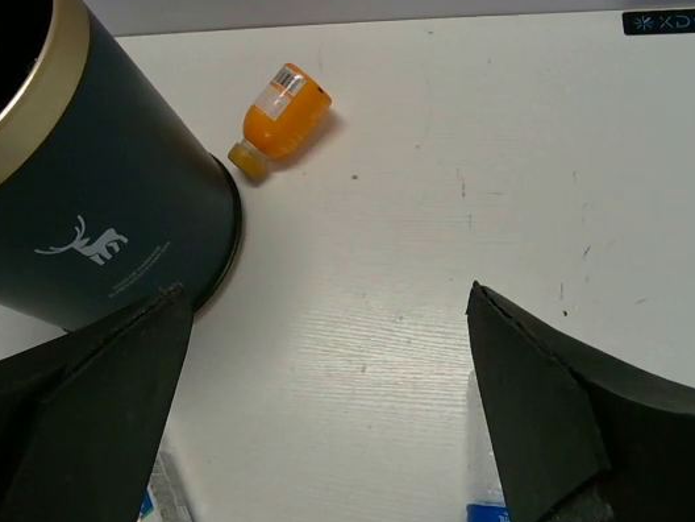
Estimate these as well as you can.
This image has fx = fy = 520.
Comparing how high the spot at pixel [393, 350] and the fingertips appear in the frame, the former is lower.
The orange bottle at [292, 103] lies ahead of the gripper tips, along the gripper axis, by 35 cm.
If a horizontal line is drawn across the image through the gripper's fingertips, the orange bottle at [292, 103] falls above it.
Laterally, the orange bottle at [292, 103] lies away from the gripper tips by 5 cm to the left.
